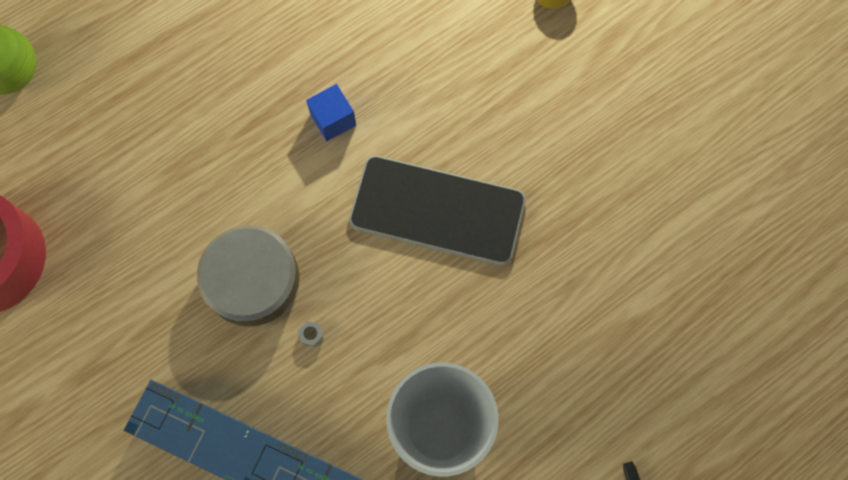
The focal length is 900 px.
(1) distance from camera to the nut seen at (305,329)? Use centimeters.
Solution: About 78.5 centimetres.
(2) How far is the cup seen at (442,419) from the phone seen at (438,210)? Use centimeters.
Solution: Close to 18.6 centimetres.
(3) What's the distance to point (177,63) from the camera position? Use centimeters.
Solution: Maybe 86.3 centimetres.
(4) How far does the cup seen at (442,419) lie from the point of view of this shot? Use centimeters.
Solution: 76.7 centimetres from the camera.
